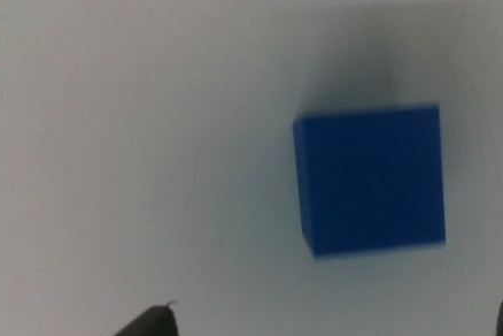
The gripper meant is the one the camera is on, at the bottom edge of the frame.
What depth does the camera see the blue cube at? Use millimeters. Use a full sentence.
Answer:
From the lens, the blue cube is about 185 millimetres away.
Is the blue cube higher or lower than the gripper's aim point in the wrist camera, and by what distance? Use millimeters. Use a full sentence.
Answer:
To bring the jaws onto the blue cube vertically in the wrist view, the gripper should travel 11 millimetres up.
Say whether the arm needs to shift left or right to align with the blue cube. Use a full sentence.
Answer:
From the hand's current position, the blue cube is to the right.
